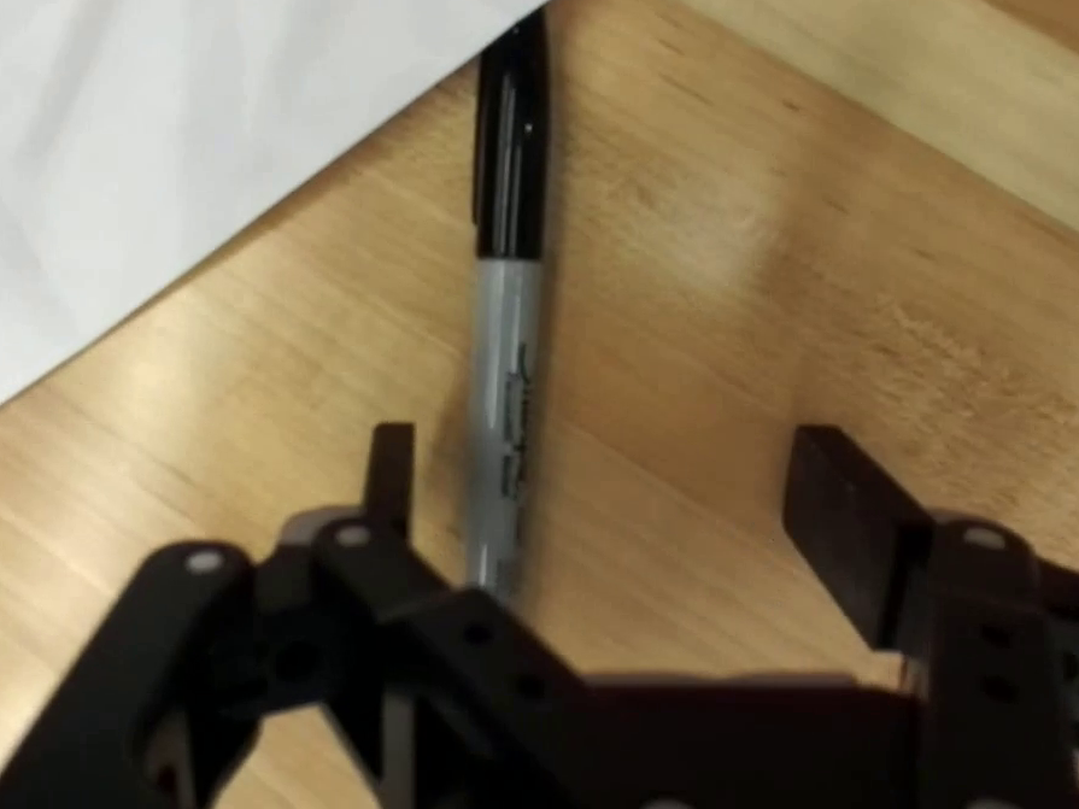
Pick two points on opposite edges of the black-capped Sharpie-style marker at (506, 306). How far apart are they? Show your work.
Real span ≈ 1.3 cm
Edge pixels: (475, 306), (544, 307)
Span in pixels = √((544 − 475)² + (307 − 306)²) = 69 px
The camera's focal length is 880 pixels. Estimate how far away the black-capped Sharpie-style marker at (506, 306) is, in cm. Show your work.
Depth = focal length × real span / span in pixels = 880 × 1.3 / 69 = 16.6 cm
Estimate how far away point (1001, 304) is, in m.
0.165
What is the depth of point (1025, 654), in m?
0.091
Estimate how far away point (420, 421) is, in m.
0.182
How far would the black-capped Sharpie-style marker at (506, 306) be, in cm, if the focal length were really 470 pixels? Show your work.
Depth = focal length × real span / span in pixels = 470 × 1.3 / 69 = 8.9 cm
